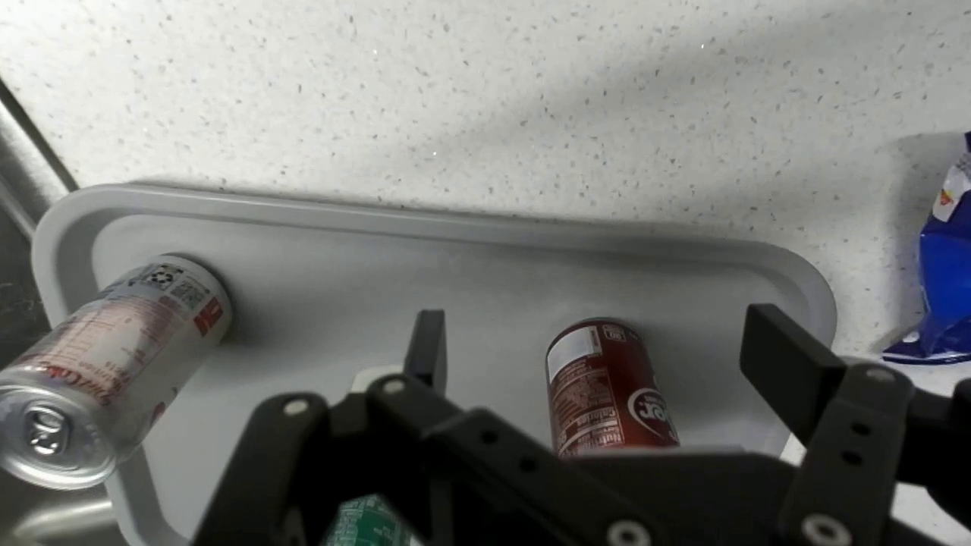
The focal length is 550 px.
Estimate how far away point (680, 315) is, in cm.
30.4
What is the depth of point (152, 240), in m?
0.289
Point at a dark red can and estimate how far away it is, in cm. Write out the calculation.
Location: (607, 393)
Endpoints: (547, 390), (655, 381)
Size in the image = sqrt((655 - 547)^2 + (390 - 381)^2) = 108 px
Actual size: about 5.3 cm
Depth = focal length * actual size / size in the image = 550 * 5.3 / 108 = 27.0 cm
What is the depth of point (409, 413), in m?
0.102
